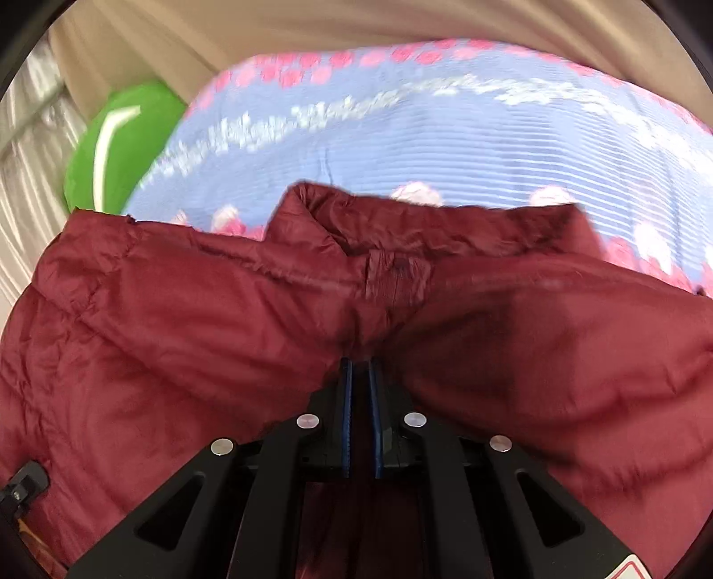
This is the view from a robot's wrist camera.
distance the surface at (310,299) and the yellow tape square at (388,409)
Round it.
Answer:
Not in this picture
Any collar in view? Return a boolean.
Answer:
True
